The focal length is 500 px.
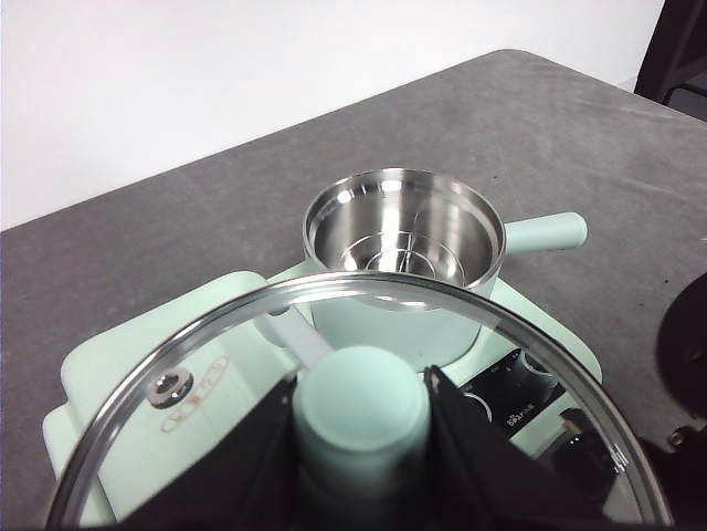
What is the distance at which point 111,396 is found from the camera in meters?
0.148

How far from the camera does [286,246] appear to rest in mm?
582

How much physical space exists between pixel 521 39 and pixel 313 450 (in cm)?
108.4

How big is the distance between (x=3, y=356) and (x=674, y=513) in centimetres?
54.8

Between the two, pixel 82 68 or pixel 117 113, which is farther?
pixel 117 113

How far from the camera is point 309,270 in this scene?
37.7 cm

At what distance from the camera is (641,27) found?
127.5 cm

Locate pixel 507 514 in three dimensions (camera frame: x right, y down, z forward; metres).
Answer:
(0.019, 0.033, 0.067)

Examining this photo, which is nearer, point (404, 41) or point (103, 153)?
point (103, 153)

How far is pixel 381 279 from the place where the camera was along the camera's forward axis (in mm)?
183

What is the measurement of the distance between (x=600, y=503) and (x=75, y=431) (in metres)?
0.325

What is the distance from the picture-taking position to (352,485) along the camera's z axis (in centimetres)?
9.3

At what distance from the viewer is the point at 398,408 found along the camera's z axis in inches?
3.78

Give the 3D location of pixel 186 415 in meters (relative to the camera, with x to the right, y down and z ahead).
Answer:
(-0.117, 0.099, 0.335)

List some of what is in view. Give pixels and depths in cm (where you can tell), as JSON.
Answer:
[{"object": "small steamer", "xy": [403, 238], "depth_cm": 45.9}, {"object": "glass lid", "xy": [331, 365]}]

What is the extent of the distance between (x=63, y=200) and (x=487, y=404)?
1.864ft

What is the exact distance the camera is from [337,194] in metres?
0.420

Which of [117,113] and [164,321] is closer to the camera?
[164,321]
